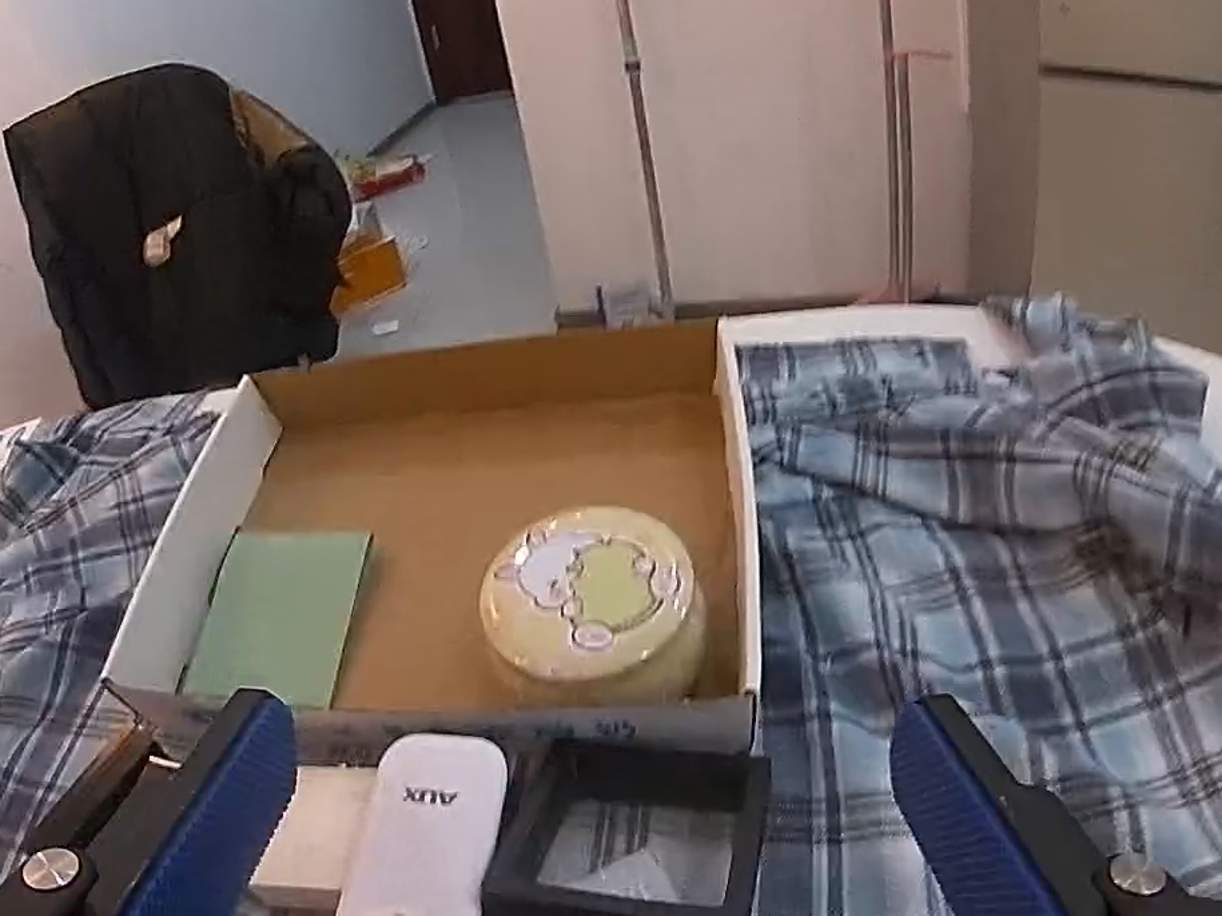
- Sweeping your eyes across the image from left to right, which do you reach first, the mop seen at <629, 52> or the small white block seen at <311, 827>?
= the small white block
- To put the mop seen at <629, 52> on the opposite side of the black jacket seen at <178, 226> in the camera's view, should it be moved left or right?
= left
